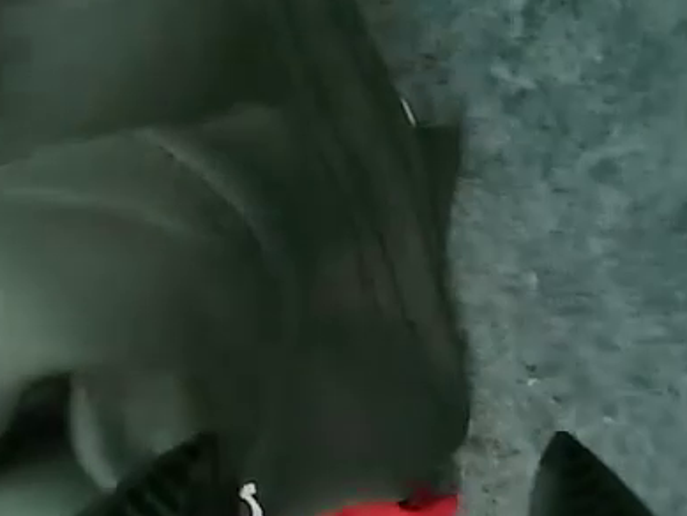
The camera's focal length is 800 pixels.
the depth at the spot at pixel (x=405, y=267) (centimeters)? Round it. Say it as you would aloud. twenty-two centimetres
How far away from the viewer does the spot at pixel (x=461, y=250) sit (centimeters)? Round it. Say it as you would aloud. twenty-three centimetres
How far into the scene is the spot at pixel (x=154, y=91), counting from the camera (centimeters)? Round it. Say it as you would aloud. twenty-one centimetres
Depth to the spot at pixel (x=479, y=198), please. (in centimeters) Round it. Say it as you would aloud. twenty-three centimetres
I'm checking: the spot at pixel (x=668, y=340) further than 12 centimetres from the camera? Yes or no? yes
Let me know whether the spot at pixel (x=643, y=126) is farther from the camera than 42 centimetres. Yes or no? no
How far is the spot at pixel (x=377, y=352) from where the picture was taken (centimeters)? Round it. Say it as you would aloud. twenty-one centimetres
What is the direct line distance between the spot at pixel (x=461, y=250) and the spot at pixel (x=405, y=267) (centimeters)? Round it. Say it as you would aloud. two centimetres
